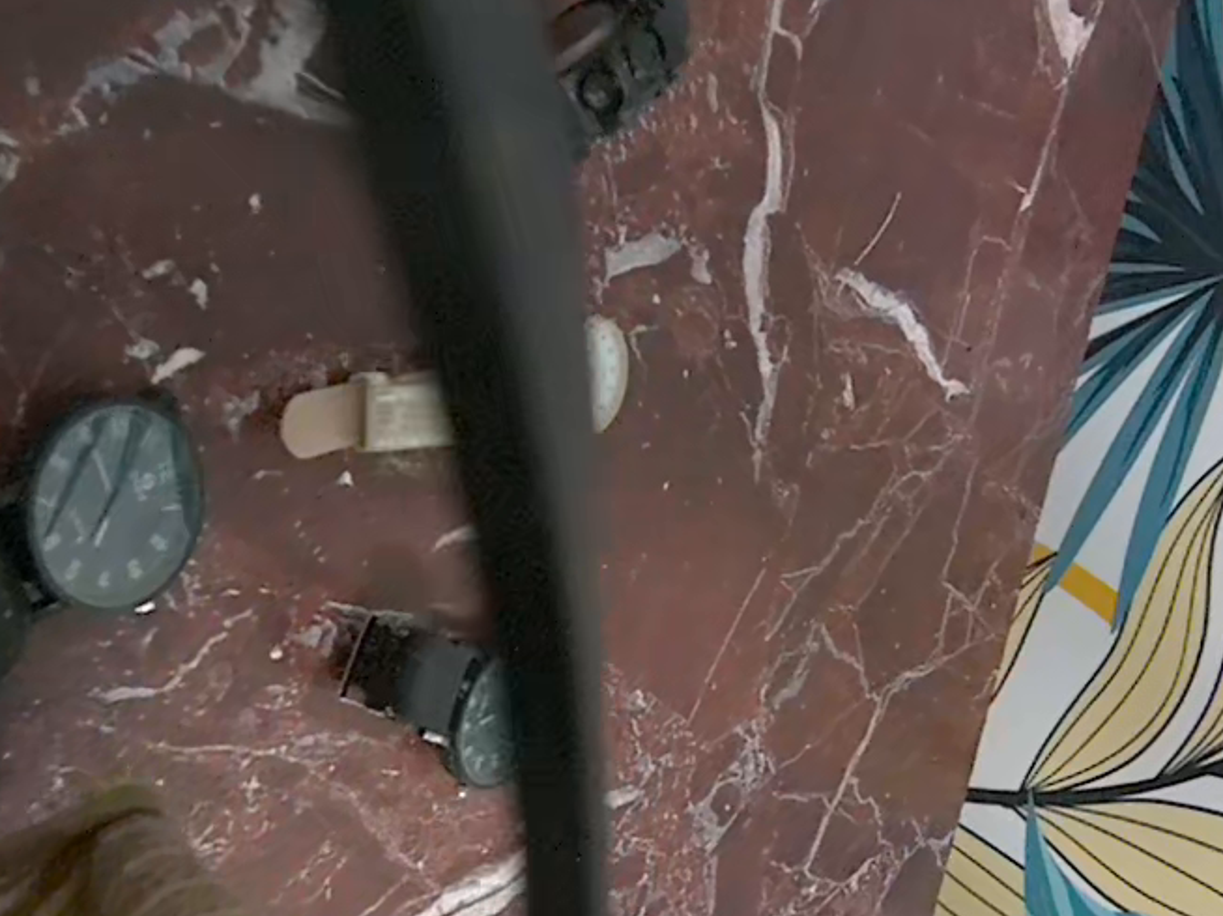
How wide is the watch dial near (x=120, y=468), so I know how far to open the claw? about 3.6 centimeters
